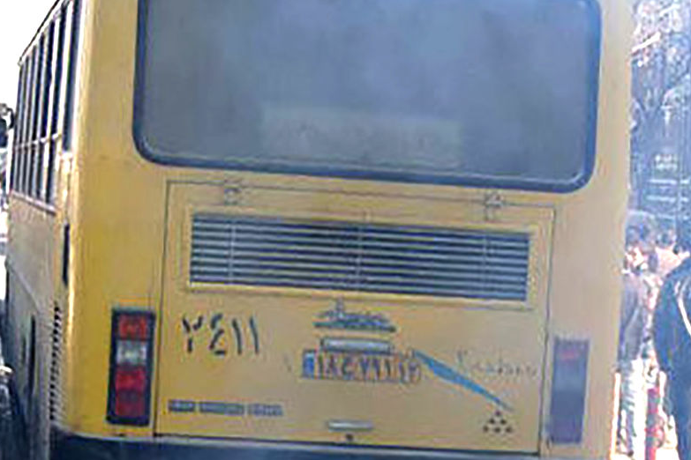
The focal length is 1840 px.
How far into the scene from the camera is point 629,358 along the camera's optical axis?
13.2 metres

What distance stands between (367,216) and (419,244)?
0.83 feet

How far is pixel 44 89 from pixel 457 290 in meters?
3.96

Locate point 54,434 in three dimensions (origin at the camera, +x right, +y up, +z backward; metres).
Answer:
(-1.21, -0.85, -7.65)

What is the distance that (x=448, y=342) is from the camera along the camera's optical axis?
7.60 metres

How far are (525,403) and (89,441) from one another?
180cm

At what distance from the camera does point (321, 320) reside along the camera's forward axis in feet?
24.7

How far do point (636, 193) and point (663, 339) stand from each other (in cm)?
3308

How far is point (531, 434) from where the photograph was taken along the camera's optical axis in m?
7.65

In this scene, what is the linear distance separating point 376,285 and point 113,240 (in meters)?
1.09

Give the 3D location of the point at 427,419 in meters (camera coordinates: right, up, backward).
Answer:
(0.34, -0.78, -7.58)

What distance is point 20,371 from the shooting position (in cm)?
1198

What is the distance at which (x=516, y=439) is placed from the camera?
301 inches

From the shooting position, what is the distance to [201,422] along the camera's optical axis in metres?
7.44

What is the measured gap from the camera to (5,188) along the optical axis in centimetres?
1854

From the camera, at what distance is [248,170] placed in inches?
297

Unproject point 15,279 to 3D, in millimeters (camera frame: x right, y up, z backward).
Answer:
(-2586, -391, -14399)

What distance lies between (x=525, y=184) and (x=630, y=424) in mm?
6217
